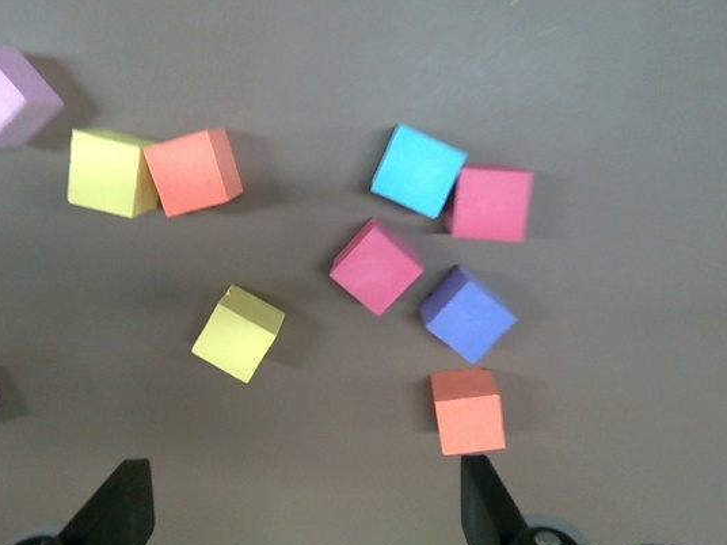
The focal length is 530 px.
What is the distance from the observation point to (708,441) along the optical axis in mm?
566

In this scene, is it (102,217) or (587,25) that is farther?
(102,217)

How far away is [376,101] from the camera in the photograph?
18.86 inches

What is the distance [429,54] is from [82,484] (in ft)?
1.992

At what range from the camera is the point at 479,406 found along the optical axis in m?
0.496

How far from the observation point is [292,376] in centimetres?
56.0

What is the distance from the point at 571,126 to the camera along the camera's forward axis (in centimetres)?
48.1

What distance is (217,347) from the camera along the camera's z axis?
1.601ft

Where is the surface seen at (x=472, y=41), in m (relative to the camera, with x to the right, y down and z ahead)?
(0.095, -0.203, 0.462)

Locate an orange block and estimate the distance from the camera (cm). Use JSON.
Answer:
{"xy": [468, 410], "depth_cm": 49.8}

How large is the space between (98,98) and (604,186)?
48.2 cm

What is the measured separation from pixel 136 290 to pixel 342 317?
21.6 cm

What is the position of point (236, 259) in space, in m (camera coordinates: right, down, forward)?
(-0.128, -0.013, 0.525)

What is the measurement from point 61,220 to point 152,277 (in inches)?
4.17

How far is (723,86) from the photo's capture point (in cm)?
46.8

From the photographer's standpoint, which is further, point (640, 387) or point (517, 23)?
point (640, 387)

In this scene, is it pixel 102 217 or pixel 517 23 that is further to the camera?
pixel 102 217

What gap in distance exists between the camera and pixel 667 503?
0.589 metres
